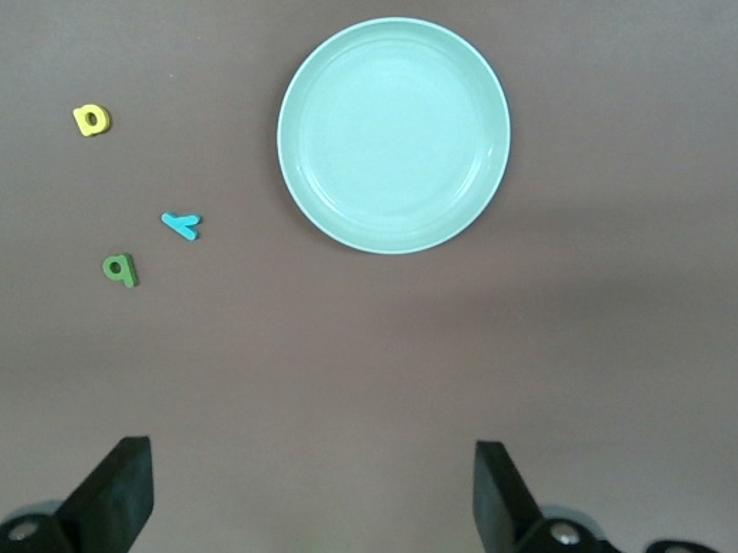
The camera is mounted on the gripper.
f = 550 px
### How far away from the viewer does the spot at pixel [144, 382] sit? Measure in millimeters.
547 mm from the camera.

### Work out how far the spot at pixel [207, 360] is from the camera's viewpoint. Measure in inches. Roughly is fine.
21 in or so.

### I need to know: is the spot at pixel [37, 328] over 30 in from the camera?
nope

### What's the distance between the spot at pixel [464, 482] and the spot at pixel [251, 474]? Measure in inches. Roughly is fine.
Best guess: 9 in.

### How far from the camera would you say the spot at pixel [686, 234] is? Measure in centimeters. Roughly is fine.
Somewhere near 53 cm.

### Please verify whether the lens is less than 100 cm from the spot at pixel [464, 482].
yep

